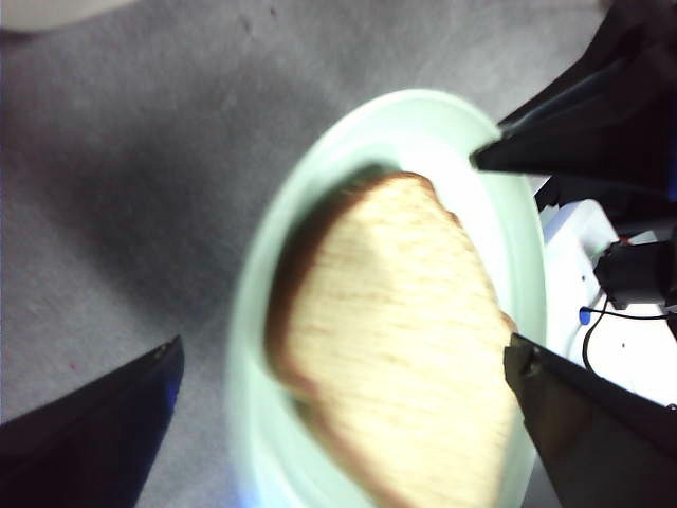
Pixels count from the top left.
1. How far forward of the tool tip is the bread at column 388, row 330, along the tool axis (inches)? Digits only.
1.1
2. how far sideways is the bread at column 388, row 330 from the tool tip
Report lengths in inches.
0.6 right
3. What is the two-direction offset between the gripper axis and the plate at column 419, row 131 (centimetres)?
3.0 right; 5.0 up
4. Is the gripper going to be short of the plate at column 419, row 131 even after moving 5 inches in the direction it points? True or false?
False
